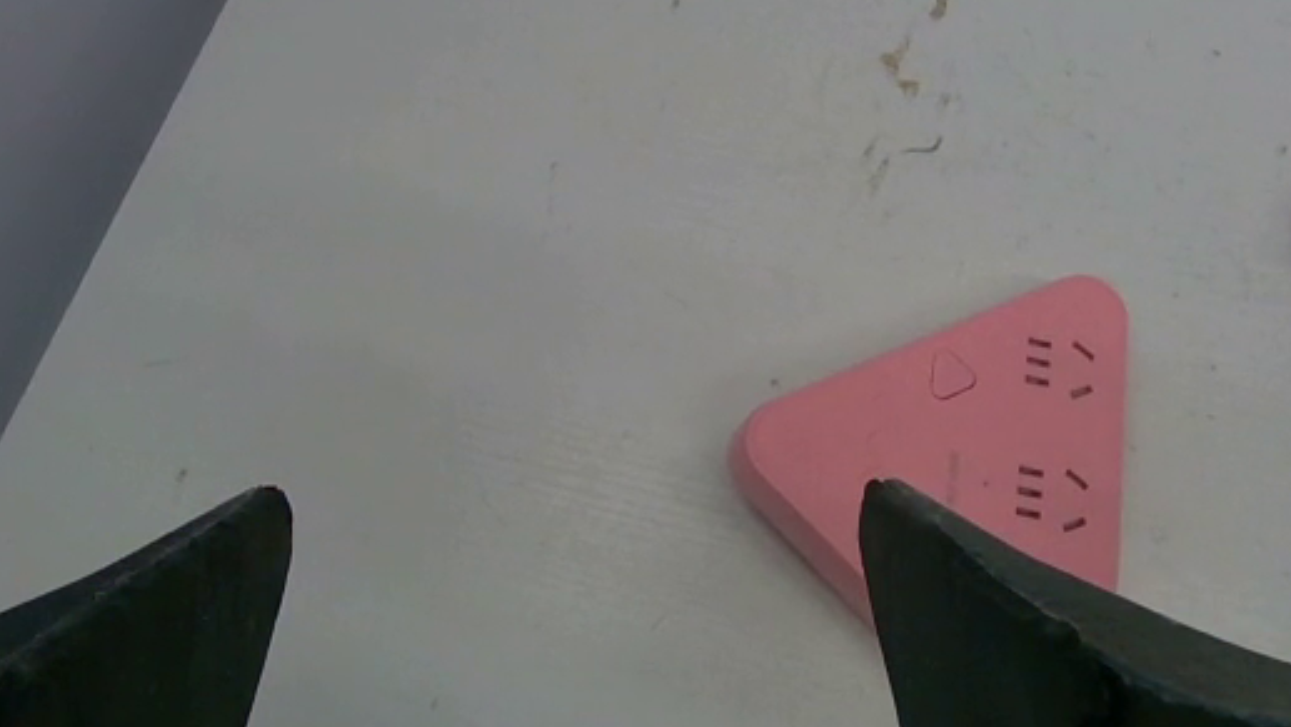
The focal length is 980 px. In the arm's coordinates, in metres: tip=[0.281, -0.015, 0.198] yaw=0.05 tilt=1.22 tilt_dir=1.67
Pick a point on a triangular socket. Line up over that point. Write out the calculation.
Triangular socket: at (967, 445)
Going straight down, the gripper lands at: (681, 620)
Offset right in the image: about 0.090 m
Offset up in the image: about 0.045 m
Image right, in the arm's axes = (cos(yaw), sin(yaw)) = (cos(0.05), sin(0.05)) = (0.999, 0.050)
Image up, in the arm's axes = (-sin(yaw), cos(yaw)) = (-0.050, 0.999)
Move = offset right * image right + offset up * image up = 0.090 * (0.999, 0.050) + 0.045 * (-0.050, 0.999) = (0.088, 0.049) m
New position = tip + move = (0.281, -0.015) + (0.088, 0.049) = (0.369, 0.034) m
Distance to move = sqrt(0.088^2 + 0.049^2) = 0.101 m
Lined up to begin with (within 0.02 m)? 0.101 >= 0.02, so no
